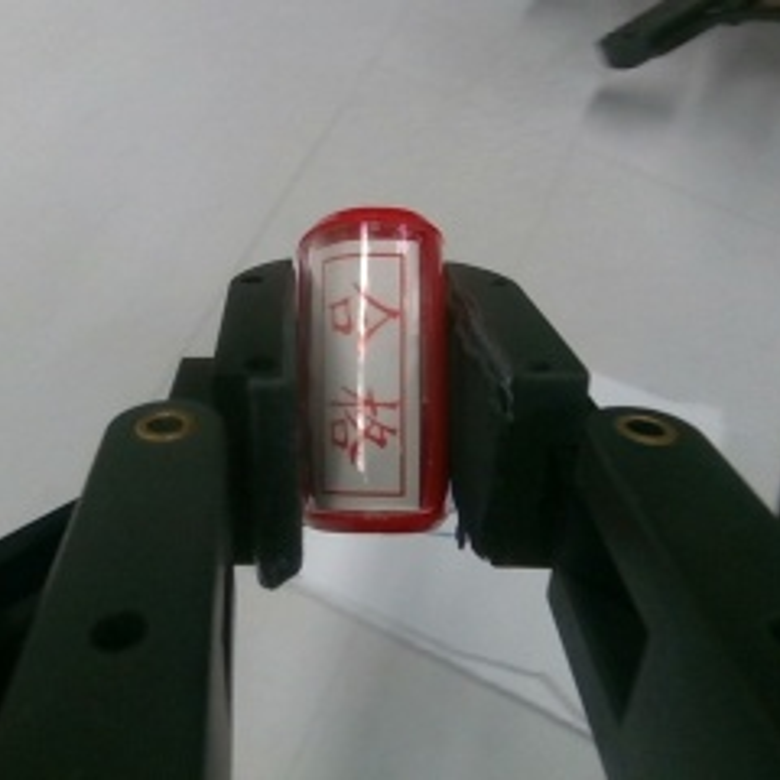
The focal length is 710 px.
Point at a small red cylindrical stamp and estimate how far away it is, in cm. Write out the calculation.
Position in the image: (368, 261)
Opposite edges: (369, 209), (375, 530)
Apparent size = sqrt((375 - 369)^2 + (530 - 209)^2) = 321 px
True size ≈ 4.7 cm
Depth = focal length * true size / apparent size = 710 * 4.7 / 321 = 10.4 cm
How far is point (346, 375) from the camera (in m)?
0.102
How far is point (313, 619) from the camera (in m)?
0.210
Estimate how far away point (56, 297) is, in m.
0.250
